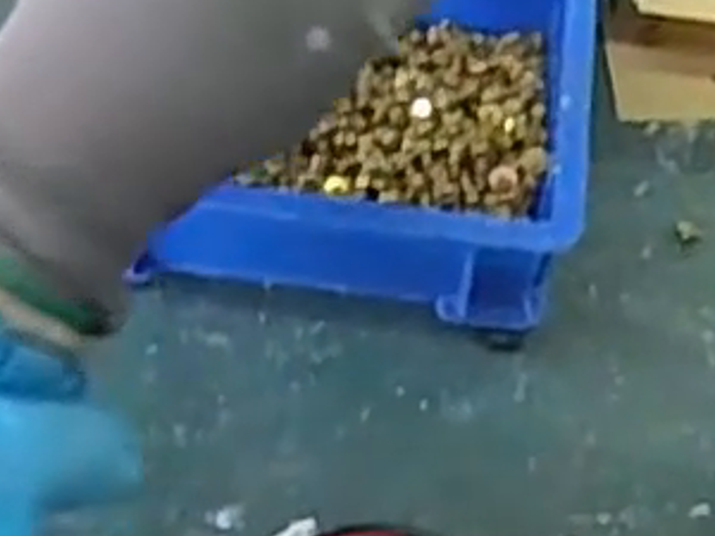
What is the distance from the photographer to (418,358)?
0.399m

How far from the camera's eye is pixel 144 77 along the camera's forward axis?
260 mm

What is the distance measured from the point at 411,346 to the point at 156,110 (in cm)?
15.9

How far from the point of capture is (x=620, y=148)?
0.433 meters

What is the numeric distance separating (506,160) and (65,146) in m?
0.165

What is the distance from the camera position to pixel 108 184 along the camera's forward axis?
25.6 centimetres

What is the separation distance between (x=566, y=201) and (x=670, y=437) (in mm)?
75

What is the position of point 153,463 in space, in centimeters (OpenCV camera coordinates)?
(-5.5, 5.2, 37.9)

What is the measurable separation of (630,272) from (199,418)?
130 mm

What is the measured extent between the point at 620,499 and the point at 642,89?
5.29 inches

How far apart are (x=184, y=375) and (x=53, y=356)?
132mm

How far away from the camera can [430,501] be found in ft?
1.237

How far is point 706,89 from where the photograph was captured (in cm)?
44.5

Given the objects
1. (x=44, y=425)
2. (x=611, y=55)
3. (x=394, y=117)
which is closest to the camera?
(x=44, y=425)

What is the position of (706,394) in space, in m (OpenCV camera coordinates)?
(0.096, 0.035, 0.396)

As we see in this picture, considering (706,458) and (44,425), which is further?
(706,458)

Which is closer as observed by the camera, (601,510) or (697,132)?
(601,510)

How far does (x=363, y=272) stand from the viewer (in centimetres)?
40.1

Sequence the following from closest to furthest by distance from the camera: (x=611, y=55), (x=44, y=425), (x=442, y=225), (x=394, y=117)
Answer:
1. (x=44, y=425)
2. (x=442, y=225)
3. (x=394, y=117)
4. (x=611, y=55)

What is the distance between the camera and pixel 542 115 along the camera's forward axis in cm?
39.1

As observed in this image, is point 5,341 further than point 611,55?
No

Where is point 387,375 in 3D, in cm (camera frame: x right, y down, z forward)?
(0.8, 3.0, 39.6)

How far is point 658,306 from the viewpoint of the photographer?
1.339ft
